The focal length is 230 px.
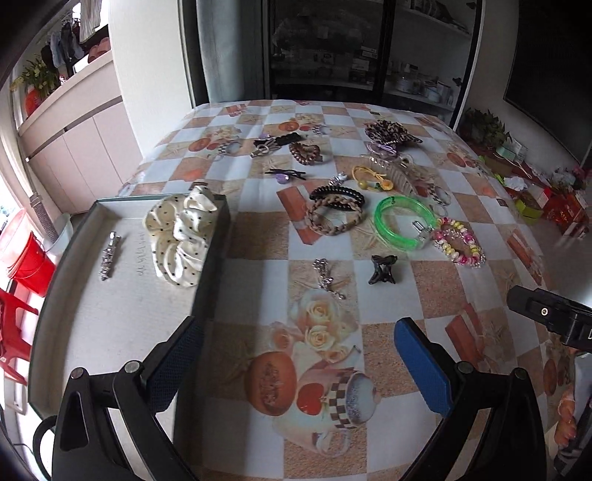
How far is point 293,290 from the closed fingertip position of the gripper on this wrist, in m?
0.075

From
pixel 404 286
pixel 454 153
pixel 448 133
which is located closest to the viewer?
pixel 404 286

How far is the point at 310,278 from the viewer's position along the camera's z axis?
0.700ft

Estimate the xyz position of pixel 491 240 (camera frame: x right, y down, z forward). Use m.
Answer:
(0.280, -0.018, 0.244)

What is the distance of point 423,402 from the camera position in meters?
0.142

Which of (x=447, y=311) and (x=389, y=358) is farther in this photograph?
(x=447, y=311)

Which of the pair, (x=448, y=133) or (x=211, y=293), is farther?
(x=448, y=133)

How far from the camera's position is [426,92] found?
30.33 inches

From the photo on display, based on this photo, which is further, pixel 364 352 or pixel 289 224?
pixel 289 224

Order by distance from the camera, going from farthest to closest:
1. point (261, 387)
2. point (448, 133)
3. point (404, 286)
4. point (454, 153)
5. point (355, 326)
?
point (448, 133) > point (454, 153) > point (404, 286) > point (355, 326) > point (261, 387)

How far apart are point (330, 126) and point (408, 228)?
11.31 inches

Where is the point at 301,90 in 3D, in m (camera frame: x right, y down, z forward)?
(0.011, -0.715, 0.819)

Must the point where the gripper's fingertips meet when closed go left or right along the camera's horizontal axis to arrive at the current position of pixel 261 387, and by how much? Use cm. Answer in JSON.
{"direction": "left", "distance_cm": 2.9}

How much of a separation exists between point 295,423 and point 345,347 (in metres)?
0.074

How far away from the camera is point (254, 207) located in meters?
0.267

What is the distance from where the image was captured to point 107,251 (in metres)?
0.203

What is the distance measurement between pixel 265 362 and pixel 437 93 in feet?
4.127

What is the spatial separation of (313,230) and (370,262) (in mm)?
70

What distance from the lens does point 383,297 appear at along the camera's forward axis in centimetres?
20.1

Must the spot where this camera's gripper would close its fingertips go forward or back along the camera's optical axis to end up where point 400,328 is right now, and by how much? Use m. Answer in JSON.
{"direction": "back", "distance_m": 0.032}

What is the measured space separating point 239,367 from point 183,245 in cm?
11.8

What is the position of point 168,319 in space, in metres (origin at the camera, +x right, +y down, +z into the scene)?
(-0.118, 0.060, 0.177)

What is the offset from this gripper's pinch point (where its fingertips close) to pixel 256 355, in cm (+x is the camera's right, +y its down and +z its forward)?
(-3.4, 4.8, 4.0)

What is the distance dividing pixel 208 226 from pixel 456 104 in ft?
4.150

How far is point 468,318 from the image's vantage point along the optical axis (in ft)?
0.604

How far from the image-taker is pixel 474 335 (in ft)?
0.565

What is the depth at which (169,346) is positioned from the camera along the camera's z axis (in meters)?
0.075
